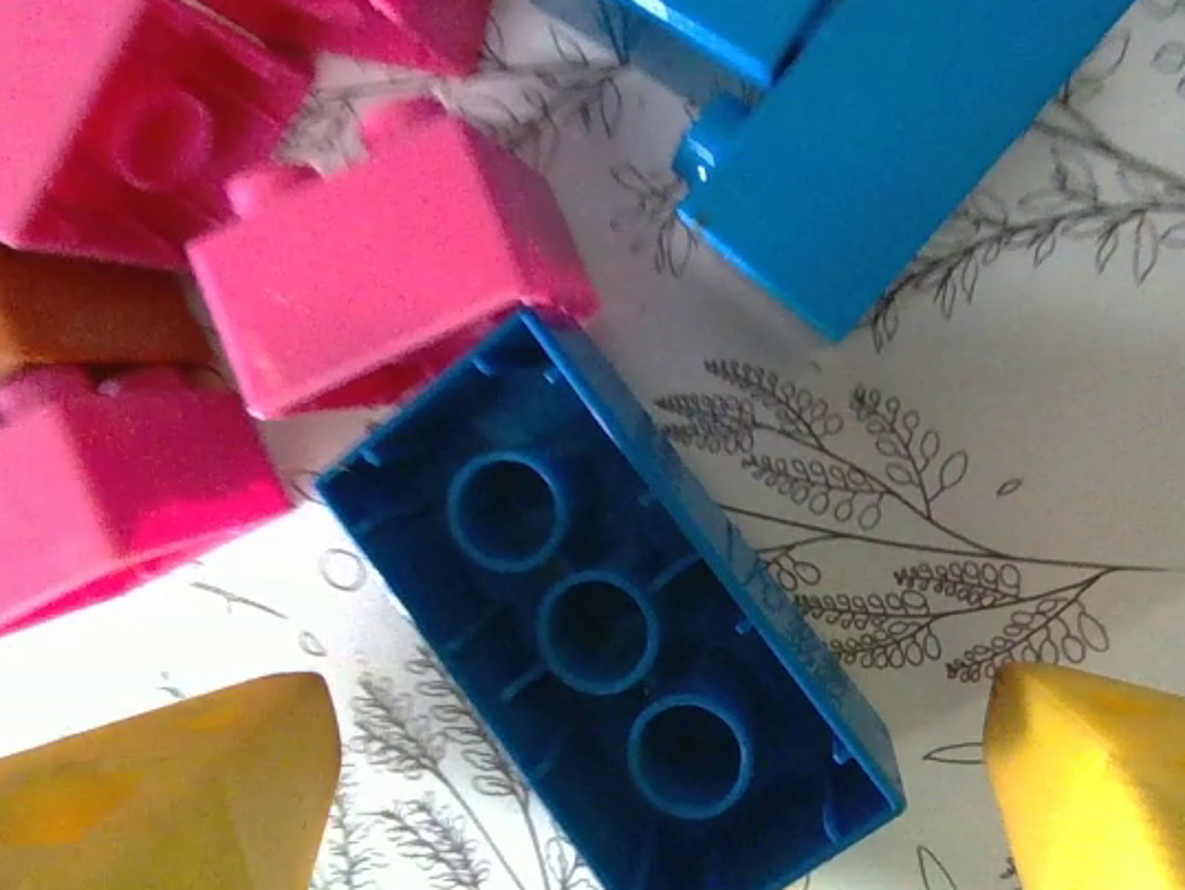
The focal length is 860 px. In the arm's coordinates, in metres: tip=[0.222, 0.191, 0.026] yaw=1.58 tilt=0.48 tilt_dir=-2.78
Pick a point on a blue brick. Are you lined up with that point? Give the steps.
Blue brick: pixel (705, 754)
Where the gripper would land: (662, 712)
Error right in the image ≈ 0.004 m
Error up in the image ≈ -0.006 m
Image right, in the arm's axes = (cos(yaw), sin(yaw)) = (cos(1.58), sin(1.58)) = (-0.009, 1.000)
Image up, in the arm's axes = (-sin(yaw), cos(yaw)) = (-1.000, -0.009)
Move = error right * image right + error up * image up = 0.004 * (-0.009, 1.000) + (-0.006) * (-1.000, -0.009) = (0.006, 0.004) m
New position = tip + move = (0.222, 0.191) + (0.006, 0.004) = (0.228, 0.195) m
Length of the move = sqrt(0.006^2 + 0.004^2) = 0.007 m
Lined up (within 0.02 m)? 0.007 < 0.02, so yes
